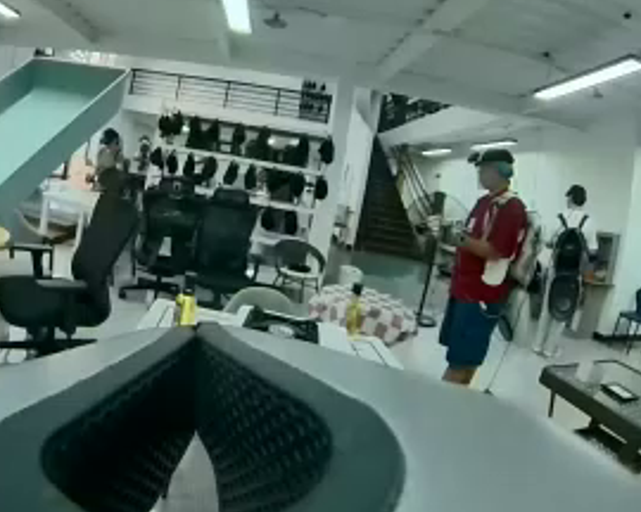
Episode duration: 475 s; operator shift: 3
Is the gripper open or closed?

The gripper's fingers can't be seen clearly enough to tell whether it is open or closed.

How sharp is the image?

Somewhat blurry and low resolution

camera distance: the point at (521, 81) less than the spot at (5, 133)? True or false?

false

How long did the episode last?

475 s

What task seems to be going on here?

Unclear; no object is being handled up close

